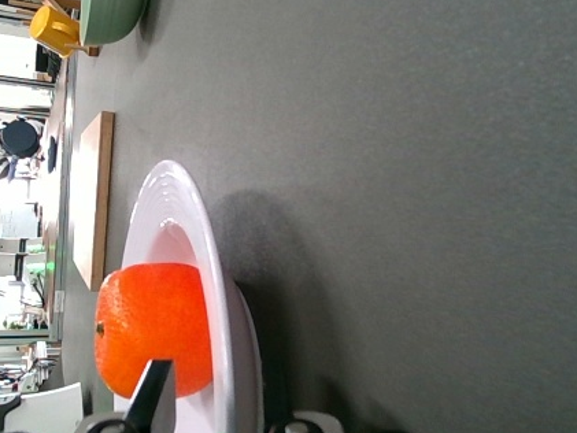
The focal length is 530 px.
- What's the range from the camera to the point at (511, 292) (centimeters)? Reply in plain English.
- The point at (511, 292) is at a depth of 11.7 centimeters.
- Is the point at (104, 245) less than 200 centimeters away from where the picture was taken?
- yes
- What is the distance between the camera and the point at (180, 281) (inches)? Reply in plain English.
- From where the picture was taken, the point at (180, 281) is about 9.2 inches away.
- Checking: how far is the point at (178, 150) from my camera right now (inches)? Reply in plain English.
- Relative to the camera, the point at (178, 150) sits at a depth of 14.6 inches.
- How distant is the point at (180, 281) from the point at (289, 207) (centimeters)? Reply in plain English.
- The distance separating the point at (289, 207) and the point at (180, 281) is roughly 6.2 centimeters.
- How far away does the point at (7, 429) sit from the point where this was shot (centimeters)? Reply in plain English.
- From the viewpoint of this photo, the point at (7, 429) is 66.1 centimeters away.
